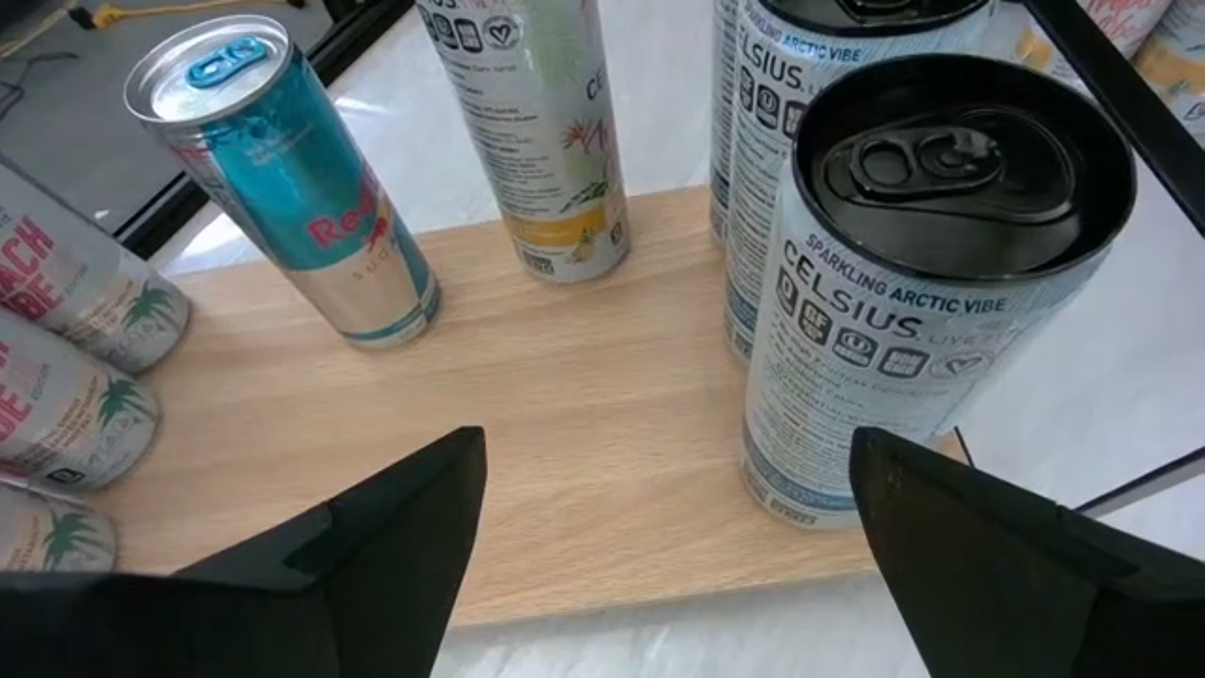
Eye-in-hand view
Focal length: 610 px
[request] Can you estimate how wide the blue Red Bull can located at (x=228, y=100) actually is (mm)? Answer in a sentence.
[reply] The real width of the blue Red Bull can located at (x=228, y=100) is roughly 49 millimeters.
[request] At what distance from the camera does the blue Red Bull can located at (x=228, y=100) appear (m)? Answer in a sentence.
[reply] Measured from the camera, the blue Red Bull can located at (x=228, y=100) is 0.180 meters away.
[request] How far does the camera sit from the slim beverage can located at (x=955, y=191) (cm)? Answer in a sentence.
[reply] Relative to the camera, the slim beverage can located at (x=955, y=191) sits at a depth of 10.3 centimeters.
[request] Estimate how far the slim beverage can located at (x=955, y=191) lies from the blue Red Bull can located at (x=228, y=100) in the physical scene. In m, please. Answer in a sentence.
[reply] The Euclidean distance from the blue Red Bull can located at (x=228, y=100) to the slim beverage can located at (x=955, y=191) measures 0.194 meters.
